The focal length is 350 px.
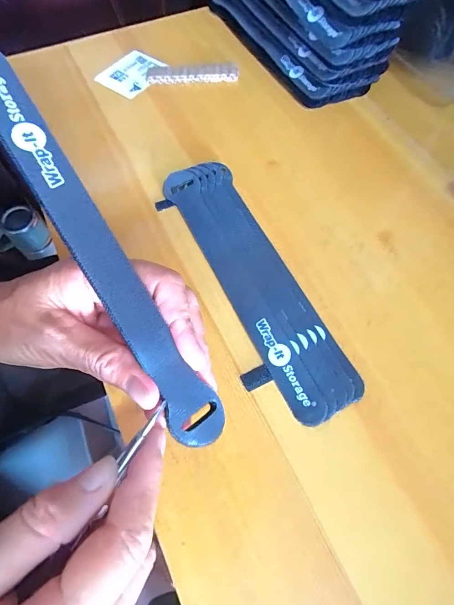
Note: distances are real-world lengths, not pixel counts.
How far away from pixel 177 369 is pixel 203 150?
201 millimetres

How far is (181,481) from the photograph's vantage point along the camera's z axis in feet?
0.60

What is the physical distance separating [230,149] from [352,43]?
0.12 metres

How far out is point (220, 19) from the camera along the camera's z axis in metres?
0.38

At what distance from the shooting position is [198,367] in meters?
0.17

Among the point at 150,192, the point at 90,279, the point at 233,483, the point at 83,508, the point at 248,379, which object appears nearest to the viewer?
the point at 83,508

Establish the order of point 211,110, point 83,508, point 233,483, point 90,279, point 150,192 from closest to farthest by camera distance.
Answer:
point 83,508, point 90,279, point 233,483, point 150,192, point 211,110

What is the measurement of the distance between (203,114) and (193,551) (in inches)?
12.80

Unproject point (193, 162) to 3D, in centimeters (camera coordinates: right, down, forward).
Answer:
(-2.7, -11.1, 27.8)

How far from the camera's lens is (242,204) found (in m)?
0.26

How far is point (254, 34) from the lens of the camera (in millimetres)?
349

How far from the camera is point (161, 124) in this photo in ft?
0.98

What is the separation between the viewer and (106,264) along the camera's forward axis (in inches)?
6.26

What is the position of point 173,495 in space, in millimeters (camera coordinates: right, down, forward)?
(-27, 99, 178)

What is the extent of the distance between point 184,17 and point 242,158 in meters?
0.23

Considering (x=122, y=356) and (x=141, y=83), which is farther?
(x=141, y=83)

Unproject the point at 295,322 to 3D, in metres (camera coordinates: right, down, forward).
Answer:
(0.043, 0.013, 0.217)

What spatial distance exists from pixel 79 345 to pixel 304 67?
30.6 cm

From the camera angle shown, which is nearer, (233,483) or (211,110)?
(233,483)

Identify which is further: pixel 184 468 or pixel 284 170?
pixel 284 170

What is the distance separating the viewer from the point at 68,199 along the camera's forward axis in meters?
0.16

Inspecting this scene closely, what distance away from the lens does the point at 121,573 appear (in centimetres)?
11.9
